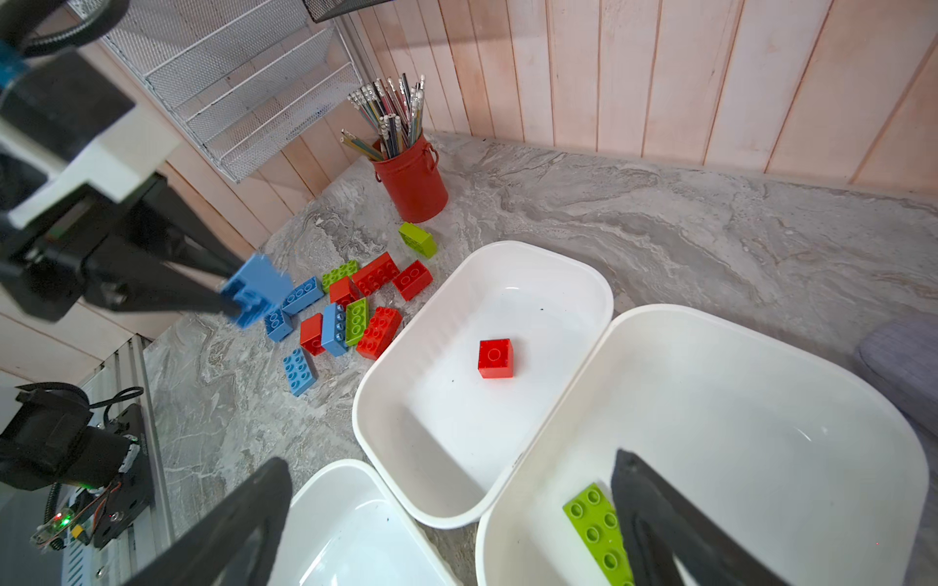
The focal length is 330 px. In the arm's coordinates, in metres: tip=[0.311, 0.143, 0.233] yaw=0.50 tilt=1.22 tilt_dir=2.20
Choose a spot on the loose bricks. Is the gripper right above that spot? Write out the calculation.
Loose bricks: at (338, 314)
Spot straight below the gripper: (542, 549)
Gap right in the picture ≈ -0.225 m
Gap up in the picture ≈ 0.251 m
Picture right, in the arm's axes = (cos(yaw), sin(yaw)) = (cos(0.50), sin(0.50)) = (0.878, 0.479)
Picture up, in the arm's axes = (-sin(yaw), cos(yaw)) = (-0.479, 0.878)
Move = gap right * picture right + gap up * picture up = -0.225 * (0.878, 0.479) + 0.251 * (-0.479, 0.878) = (-0.318, 0.113) m
New position = tip + move = (0.311, 0.143) + (-0.318, 0.113) = (-0.007, 0.256) m
Distance to move = sqrt((-0.318)^2 + 0.113^2) = 0.337 m
Lined up (within 0.02 m)? 0.337 >= 0.02, so no
